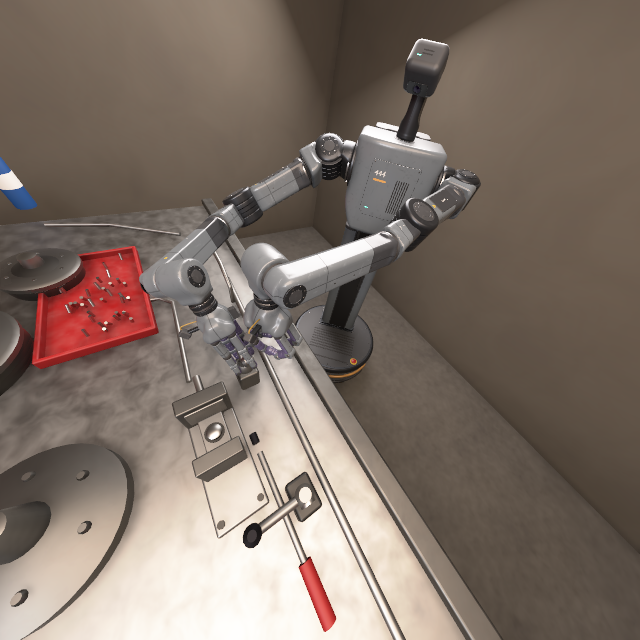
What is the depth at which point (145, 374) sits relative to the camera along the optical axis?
2.291ft

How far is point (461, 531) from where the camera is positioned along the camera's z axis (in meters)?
1.26

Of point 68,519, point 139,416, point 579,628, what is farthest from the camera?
point 579,628

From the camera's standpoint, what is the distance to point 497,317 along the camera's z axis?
154.5 cm

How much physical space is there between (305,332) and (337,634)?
129.9 centimetres

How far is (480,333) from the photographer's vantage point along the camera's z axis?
1675mm

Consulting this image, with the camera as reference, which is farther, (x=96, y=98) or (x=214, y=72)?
(x=214, y=72)

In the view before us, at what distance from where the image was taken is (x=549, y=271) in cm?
125.3

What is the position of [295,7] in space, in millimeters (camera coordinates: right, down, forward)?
(-173, -2206, 1615)

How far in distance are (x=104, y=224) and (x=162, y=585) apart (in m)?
1.37

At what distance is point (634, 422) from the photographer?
1169 millimetres

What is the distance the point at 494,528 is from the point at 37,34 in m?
3.65

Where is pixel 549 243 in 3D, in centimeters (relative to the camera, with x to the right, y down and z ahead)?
(122.1, -40.7, 121.7)

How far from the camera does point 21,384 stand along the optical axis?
629 millimetres

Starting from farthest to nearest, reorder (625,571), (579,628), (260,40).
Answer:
(260,40) → (625,571) → (579,628)

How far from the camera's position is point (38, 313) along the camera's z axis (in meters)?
0.73

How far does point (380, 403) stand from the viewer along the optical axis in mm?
1655

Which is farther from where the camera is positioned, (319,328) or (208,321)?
(319,328)

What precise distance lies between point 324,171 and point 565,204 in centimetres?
123.3

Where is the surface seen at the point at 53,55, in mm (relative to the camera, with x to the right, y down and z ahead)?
(-1478, -1467, 1269)

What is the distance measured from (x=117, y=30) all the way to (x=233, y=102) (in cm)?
68.4

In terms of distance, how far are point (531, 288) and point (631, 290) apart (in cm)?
35.3
